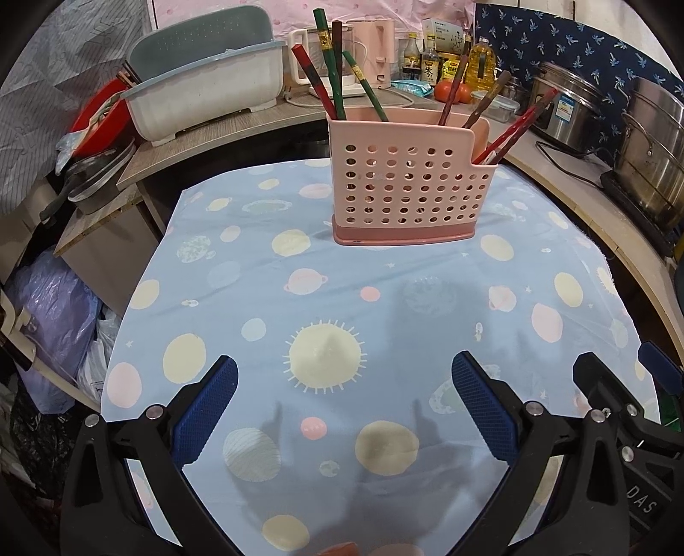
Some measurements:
Depth reading at the surface at [333, 54], in centimeters? Reply in plain English.
Answer:
The surface at [333, 54] sits about 15.1cm away.
Quick one: how much further out is the dish rack located at [205, 97] than the pink perforated utensil holder located at [406, 184], in centimeters? Reply in plain English.
Answer:
18.4cm behind.
For my depth test, please say which of the blue planet-print cloth located at [256, 299] and the surface at [298, 357] is the farther object. Reply in plain English.
Answer:
The blue planet-print cloth located at [256, 299] is further.
Find the distance between the surface at [264, 255] and the camera. I need it in centimeters. Reply in plain English.
Answer:
I'd say 29.7cm.
Please report the distance between the lens and the surface at [251, 281]. I need it in centimeters. Reply in plain English.
Answer:
27.3cm from the camera.
Please report the distance between the lens and the surface at [276, 274]. I need it in centimeters. Reply in plain English.
Answer:
27.9cm or so.
What's the difference between how far the surface at [147, 329] is and how far the surface at [339, 458] is from the camera, in centimeters? Reply in plain English.
Answer:
Depth difference is 6.8cm.
